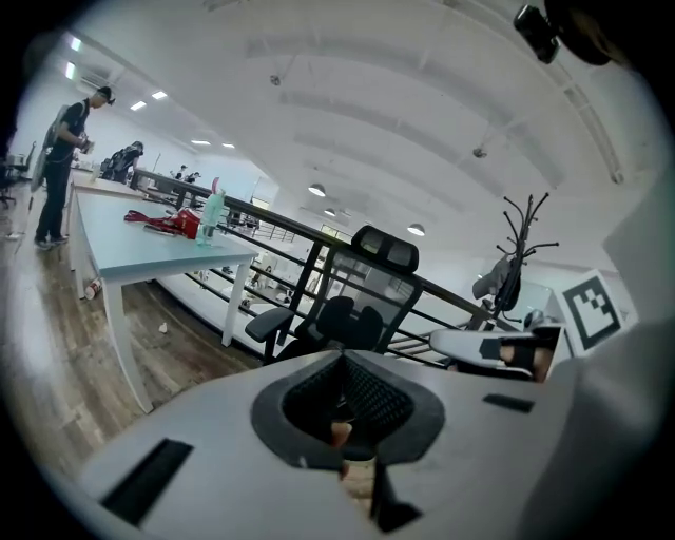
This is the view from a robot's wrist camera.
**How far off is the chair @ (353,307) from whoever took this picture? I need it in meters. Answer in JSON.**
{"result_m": 0.77}

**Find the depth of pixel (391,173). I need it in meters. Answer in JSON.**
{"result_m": 3.59}

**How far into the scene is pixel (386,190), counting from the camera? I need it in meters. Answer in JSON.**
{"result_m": 4.30}

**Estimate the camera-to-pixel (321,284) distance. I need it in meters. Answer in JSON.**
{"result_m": 0.80}

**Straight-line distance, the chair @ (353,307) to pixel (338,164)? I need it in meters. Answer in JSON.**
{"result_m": 4.54}

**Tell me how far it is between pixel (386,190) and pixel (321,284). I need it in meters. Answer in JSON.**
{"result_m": 4.52}

